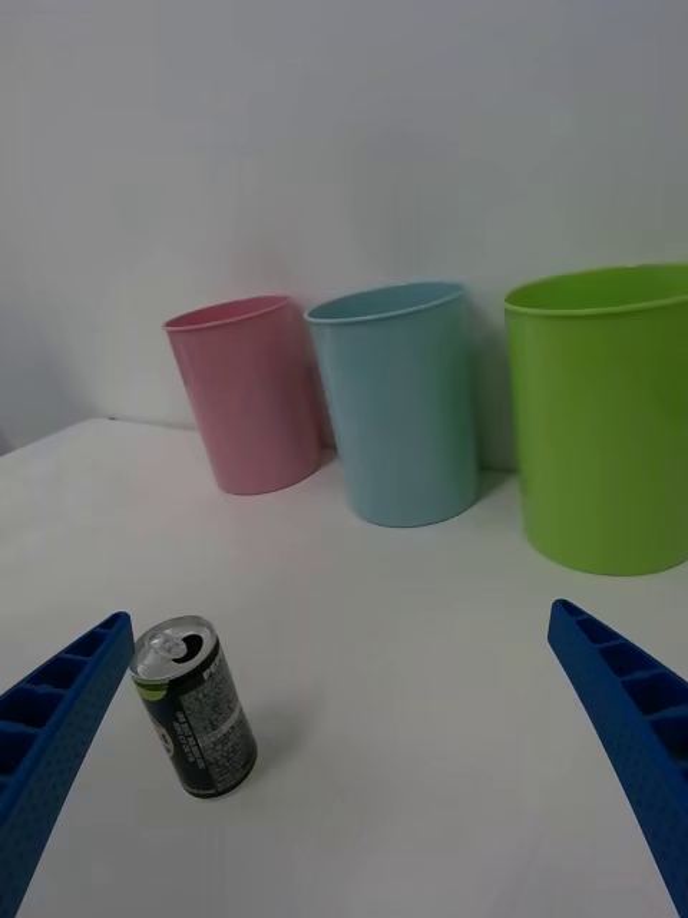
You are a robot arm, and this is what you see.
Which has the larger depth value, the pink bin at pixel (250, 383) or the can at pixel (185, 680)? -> pink bin
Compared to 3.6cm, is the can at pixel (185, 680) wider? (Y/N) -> Y
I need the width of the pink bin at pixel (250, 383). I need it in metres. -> 0.157
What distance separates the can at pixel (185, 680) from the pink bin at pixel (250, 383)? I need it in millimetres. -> 413
